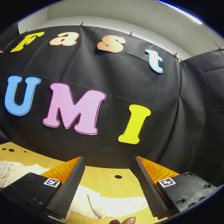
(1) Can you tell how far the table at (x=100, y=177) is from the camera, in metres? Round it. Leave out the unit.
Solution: 0.54
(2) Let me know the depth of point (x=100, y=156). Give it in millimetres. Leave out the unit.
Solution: 680
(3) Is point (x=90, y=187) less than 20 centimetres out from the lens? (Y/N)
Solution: N.
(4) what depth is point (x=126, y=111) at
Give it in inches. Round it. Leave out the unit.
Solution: 27
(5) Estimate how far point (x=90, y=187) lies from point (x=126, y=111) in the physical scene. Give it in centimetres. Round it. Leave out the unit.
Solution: 61
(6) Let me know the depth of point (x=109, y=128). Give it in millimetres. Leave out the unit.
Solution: 673
